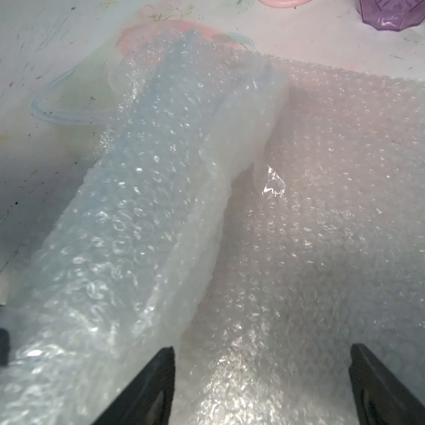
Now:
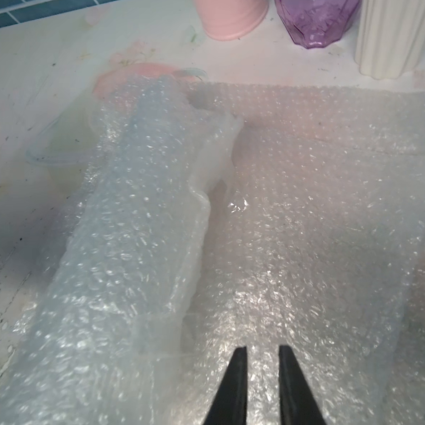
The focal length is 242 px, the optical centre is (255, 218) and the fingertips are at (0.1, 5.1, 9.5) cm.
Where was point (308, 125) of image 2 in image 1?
[377, 121]
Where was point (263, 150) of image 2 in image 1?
[322, 143]
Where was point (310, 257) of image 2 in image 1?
[374, 283]
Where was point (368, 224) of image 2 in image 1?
out of view
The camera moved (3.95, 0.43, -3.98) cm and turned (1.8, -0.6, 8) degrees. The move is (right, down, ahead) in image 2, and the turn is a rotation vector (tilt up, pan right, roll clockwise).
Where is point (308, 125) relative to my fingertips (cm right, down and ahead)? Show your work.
In image 1: (377, 121)
Lens distortion: small
Corrected for the turn = (377, 121) rotated by (-1.8, 0.6, -8) degrees = (364, 113)
Disparity in x = 364 - 308 = 56 px
Pixels from centre = 364 - 255 = 109 px
Depth = (focal length * move right - pixels from centre * move ahead) / disparity = (242 * 3.95 - 109 * (-3.98)) / 56 = (955.9 - (-433.82)) / 56 = 1389.72 / 56 = 24.8 cm
Right of the camera ≈ 5.4 cm
Down from the camera ≈ -8.9 cm
From the fingertips = (right, down, depth) - fingertips = (5.4, -8.9, 24.8) - (0.1, 5.1, 9.5) = (5.3, -14.0, 15.3) cm
Between the fingers? no
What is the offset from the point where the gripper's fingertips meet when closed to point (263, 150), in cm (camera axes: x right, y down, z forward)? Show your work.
In image 1: (322, 143)
Lens distortion: small
Corrected for the turn = (322, 143) rotated by (-1.8, 0.6, -8) degrees = (314, 142)
Disparity in x = 314 - 263 = 51 px
Pixels from centre = 314 - 255 = 59 px
Depth = (focal length * move right - pixels from centre * move ahead) / disparity = (242 * 3.95 - 59 * (-3.98)) / 51 = (955.9 - (-234.82)) / 51 = 1190.72 / 51 = 23.3 cm
Right of the camera ≈ 0.8 cm
Down from the camera ≈ -6.1 cm
From the fingertips = (right, down, depth) - fingertips = (0.8, -6.1, 23.3) - (0.1, 5.1, 9.5) = (0.7, -11.2, 13.8) cm
Between the fingers? no
